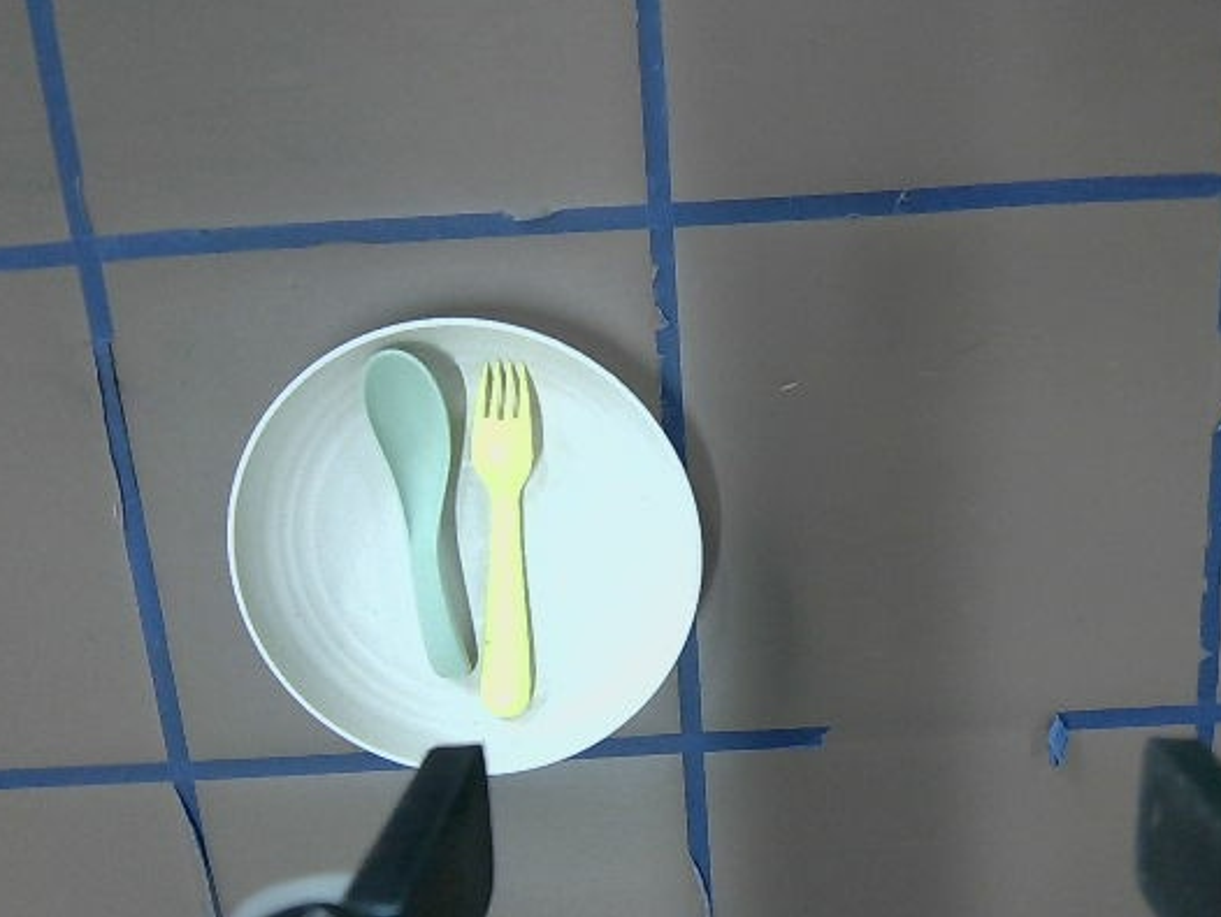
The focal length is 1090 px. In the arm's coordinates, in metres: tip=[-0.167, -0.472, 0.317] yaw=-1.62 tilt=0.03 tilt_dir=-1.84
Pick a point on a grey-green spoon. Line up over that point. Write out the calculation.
Grey-green spoon: pixel (402, 395)
Spot straight below the gripper: (755, 439)
Gap right in the picture ≈ -0.146 m
Gap up in the picture ≈ 0.023 m
Picture right, in the arm's axes = (cos(yaw), sin(yaw)) = (cos(-1.62), sin(-1.62)) = (-0.049, -0.999)
Picture up, in the arm's axes = (-sin(yaw), cos(yaw)) = (0.999, -0.049)
Move = gap right * picture right + gap up * picture up = -0.146 * (-0.049, -0.999) + 0.023 * (0.999, -0.049) = (0.030, 0.145) m
New position = tip + move = (-0.167, -0.472) + (0.030, 0.145) = (-0.137, -0.327) m
Distance to move = sqrt(0.030^2 + 0.145^2) = 0.148 m
Lined up before moving (within 0.02 m)? 0.148 >= 0.02, so no
